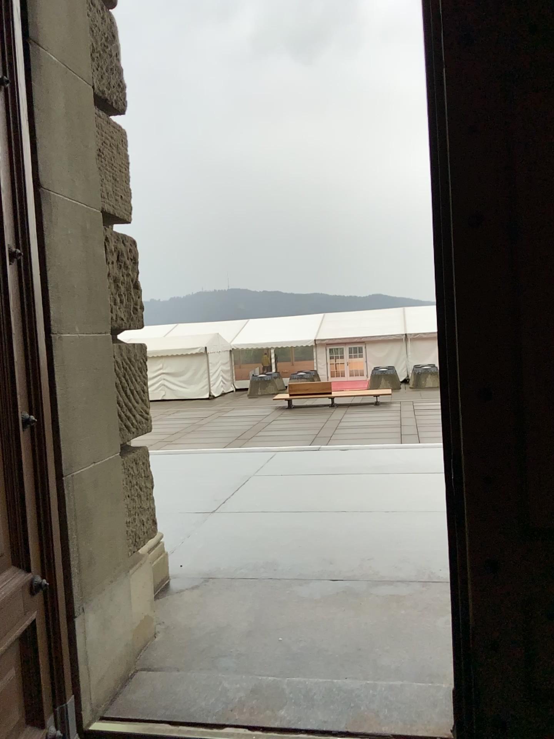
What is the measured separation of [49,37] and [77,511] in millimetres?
1701

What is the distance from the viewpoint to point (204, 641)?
2.88 m

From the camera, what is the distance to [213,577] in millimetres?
3697

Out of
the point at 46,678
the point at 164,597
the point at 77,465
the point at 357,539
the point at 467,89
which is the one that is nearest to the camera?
the point at 467,89

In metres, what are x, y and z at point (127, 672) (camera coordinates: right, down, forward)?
(-0.65, 1.31, 2.64)

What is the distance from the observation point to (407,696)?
2338 mm

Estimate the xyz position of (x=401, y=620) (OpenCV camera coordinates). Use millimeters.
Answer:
(593, 1221, 2969)

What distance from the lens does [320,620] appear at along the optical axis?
3.03 meters

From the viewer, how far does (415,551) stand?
12.3ft

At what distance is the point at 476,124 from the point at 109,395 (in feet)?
5.65

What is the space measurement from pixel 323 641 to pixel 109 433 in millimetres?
1360

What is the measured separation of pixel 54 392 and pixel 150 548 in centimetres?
136

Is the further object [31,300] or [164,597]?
[164,597]

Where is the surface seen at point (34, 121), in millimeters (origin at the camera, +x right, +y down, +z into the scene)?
(-822, -830, 2078)

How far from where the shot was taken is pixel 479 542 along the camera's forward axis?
1875 mm

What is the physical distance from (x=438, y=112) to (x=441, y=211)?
29 cm

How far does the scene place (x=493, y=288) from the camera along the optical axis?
6.01ft

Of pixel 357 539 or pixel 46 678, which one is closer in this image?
pixel 46 678

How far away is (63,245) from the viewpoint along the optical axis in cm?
224

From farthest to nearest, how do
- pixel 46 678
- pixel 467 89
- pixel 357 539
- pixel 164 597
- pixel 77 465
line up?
pixel 357 539 → pixel 164 597 → pixel 77 465 → pixel 46 678 → pixel 467 89

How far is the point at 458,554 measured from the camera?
1.92 meters

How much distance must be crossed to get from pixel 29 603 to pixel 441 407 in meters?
1.41
